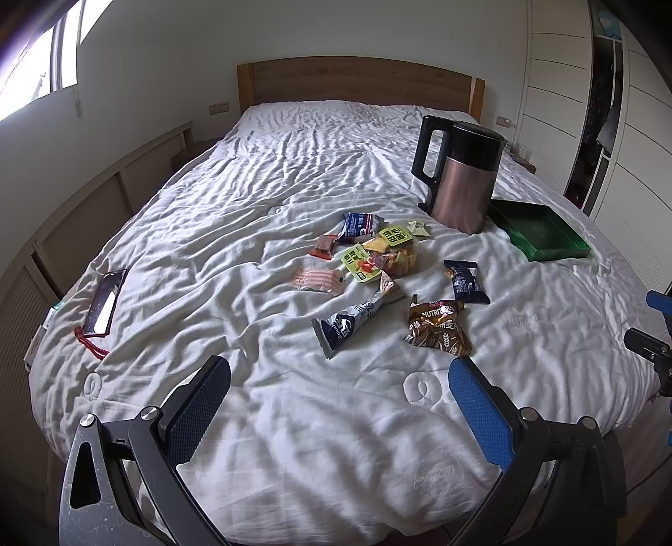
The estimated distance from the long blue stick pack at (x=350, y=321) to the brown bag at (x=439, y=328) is 0.112m.
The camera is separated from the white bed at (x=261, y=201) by 0.539m.
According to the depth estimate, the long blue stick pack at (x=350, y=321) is 0.312m from the camera.
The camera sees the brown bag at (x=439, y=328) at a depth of 0.301m.
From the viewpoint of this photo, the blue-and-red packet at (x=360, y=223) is 0.454m away.
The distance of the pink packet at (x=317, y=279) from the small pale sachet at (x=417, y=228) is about 0.223m.
